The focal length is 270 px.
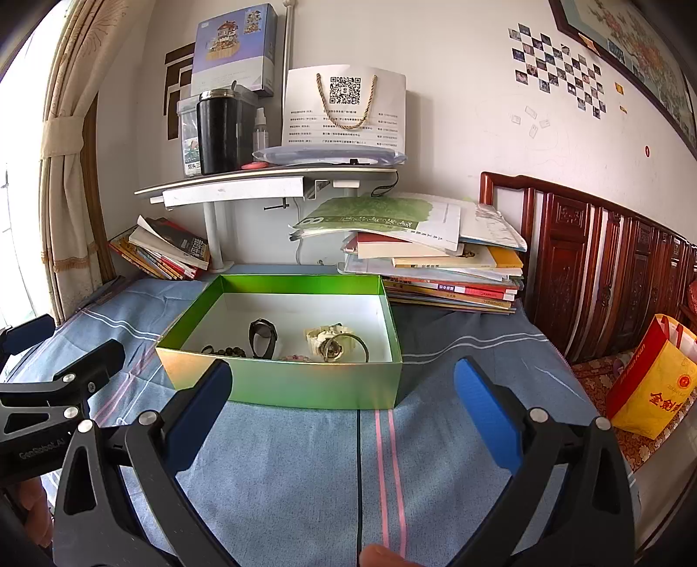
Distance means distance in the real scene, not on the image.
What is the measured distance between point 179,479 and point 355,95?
61.9 centimetres

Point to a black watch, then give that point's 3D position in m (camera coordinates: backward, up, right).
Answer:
(262, 338), at (-0.372, -0.080, -0.120)

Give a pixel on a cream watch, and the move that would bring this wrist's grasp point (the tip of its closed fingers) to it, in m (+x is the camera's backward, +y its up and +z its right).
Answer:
(325, 340), offset (-0.204, -0.036, -0.026)

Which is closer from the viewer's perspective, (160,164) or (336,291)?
(336,291)

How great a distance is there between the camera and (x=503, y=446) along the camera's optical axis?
6.2cm

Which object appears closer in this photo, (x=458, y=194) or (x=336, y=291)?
(x=336, y=291)

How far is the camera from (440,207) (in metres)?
0.436

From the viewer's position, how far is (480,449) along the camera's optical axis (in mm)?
211

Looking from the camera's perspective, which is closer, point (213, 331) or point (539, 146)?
point (213, 331)

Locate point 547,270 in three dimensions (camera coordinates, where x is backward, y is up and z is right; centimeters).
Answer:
(-61.2, 3.8, 58.6)

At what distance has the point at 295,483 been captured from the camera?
7.51 inches

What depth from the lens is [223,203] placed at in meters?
0.629

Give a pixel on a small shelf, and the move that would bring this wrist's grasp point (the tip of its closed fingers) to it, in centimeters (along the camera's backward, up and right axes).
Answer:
[262, 183], offset (-20.8, 17.3, -11.5)

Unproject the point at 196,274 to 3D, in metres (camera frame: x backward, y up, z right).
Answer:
(-0.572, 0.021, -0.355)

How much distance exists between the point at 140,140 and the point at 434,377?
3.098 ft

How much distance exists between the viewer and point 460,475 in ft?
0.619

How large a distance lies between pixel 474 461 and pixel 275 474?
0.193 meters

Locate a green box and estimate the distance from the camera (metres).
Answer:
(301,384), 0.254 metres

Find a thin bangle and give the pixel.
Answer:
[360,345]

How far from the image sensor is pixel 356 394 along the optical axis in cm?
26.1

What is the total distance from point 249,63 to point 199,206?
402mm

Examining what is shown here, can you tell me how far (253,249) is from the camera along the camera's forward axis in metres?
0.690
